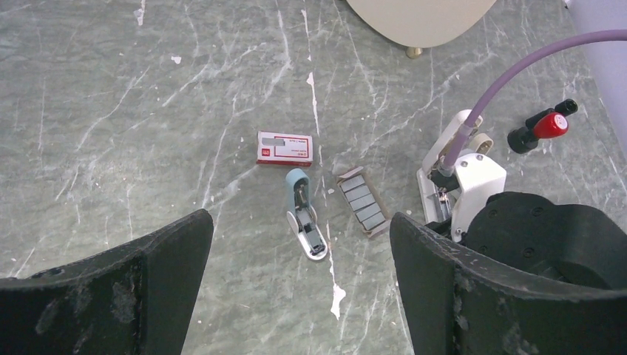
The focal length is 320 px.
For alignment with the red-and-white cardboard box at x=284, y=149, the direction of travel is left.
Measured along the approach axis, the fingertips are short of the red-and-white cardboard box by 195 mm.
